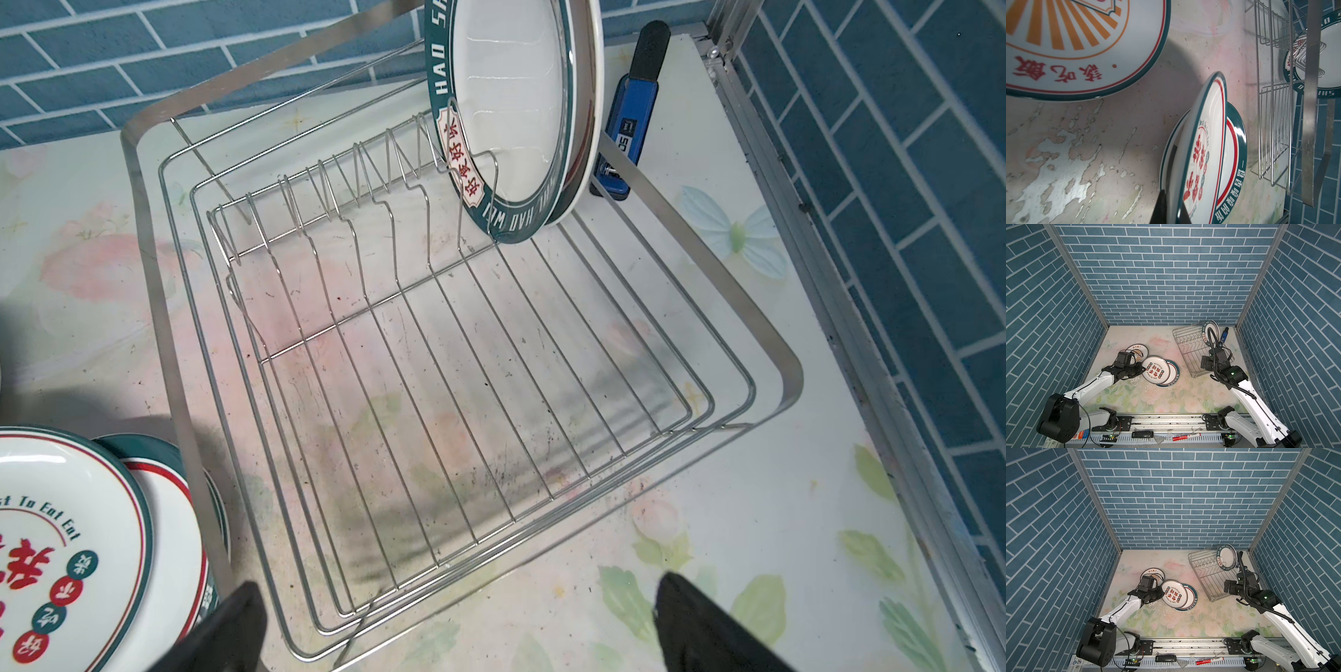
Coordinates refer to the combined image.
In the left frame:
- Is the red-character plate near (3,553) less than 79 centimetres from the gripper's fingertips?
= yes
